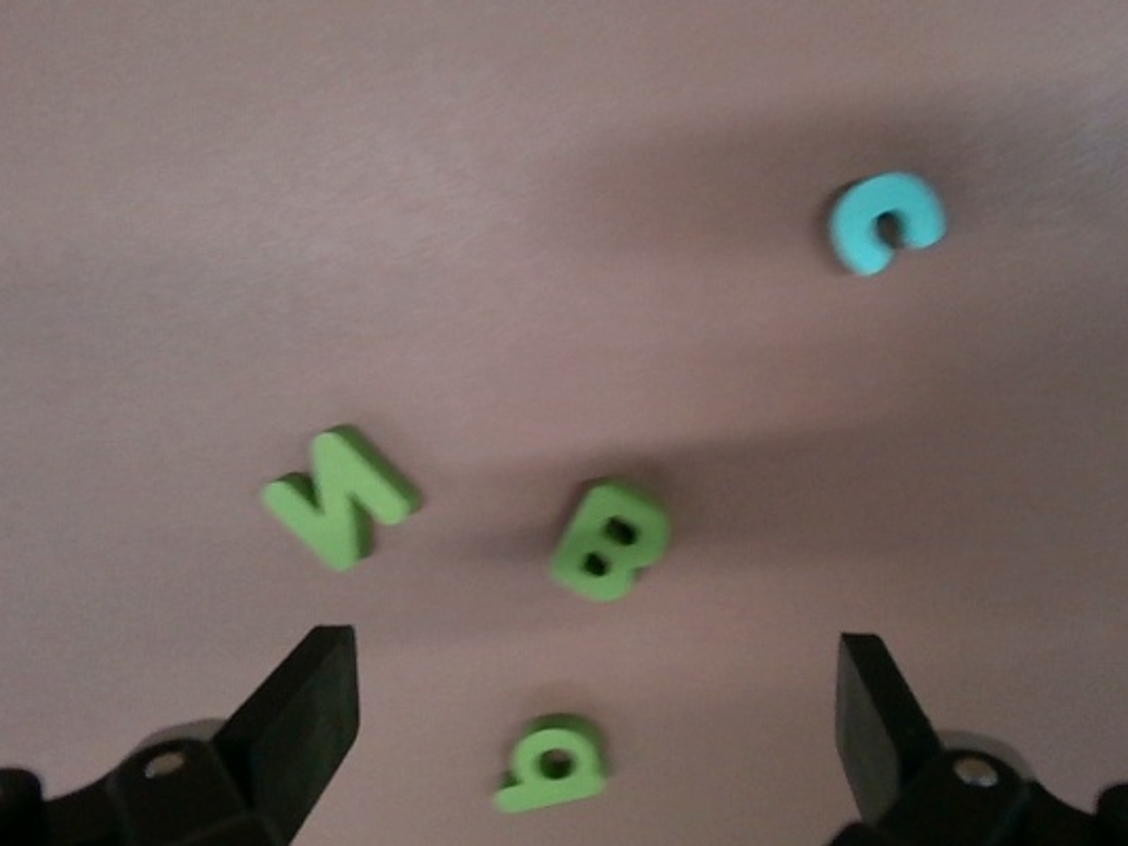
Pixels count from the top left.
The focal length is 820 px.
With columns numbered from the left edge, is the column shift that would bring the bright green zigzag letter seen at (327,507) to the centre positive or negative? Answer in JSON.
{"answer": "positive"}
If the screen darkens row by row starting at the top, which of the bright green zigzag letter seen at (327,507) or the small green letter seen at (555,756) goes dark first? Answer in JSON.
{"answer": "the bright green zigzag letter"}
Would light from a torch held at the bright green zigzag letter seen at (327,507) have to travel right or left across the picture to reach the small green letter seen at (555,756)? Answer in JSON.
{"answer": "right"}
